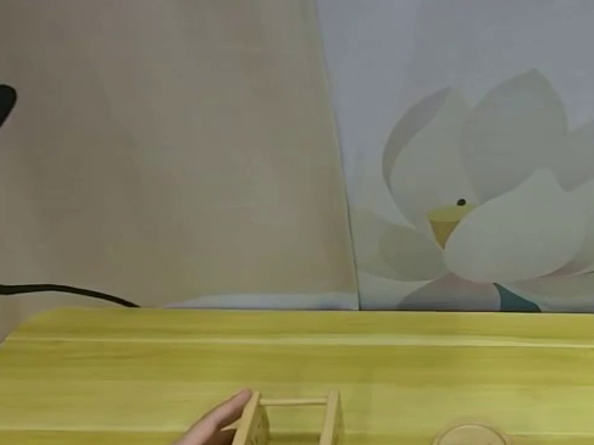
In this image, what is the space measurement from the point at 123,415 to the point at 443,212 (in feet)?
1.286

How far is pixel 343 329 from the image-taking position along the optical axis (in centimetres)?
68.5

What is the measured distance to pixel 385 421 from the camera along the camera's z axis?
0.555m

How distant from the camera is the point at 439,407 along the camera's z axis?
1.828 ft

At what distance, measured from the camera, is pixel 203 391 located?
2.053 ft

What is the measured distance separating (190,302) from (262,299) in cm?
8.2

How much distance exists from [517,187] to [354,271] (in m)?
0.219

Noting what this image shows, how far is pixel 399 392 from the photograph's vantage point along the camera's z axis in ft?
1.912

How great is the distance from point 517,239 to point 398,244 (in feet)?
0.446

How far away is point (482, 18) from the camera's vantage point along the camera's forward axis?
500 mm

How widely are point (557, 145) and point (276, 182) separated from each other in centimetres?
28.8

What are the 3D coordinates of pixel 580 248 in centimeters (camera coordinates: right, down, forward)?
(32.1, 3.1, 61.7)

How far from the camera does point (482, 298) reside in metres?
0.692

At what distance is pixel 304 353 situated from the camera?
653mm

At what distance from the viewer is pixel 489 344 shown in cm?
62.6

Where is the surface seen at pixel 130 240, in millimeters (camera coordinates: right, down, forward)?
(-170, 22, 683)

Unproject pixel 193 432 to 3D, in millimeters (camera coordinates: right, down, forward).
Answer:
(-83, 192, 505)
